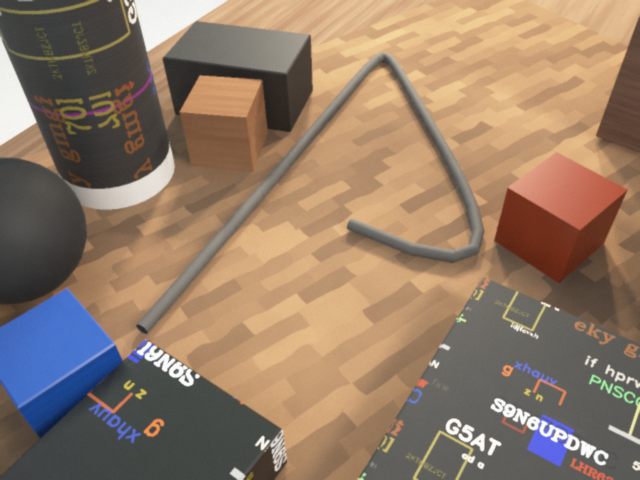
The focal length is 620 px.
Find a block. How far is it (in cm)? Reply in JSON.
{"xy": [225, 122], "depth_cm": 33.7}
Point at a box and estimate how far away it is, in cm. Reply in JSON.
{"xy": [245, 61], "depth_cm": 36.5}
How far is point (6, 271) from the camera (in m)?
0.256
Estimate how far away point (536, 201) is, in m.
0.283
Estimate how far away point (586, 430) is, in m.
0.221
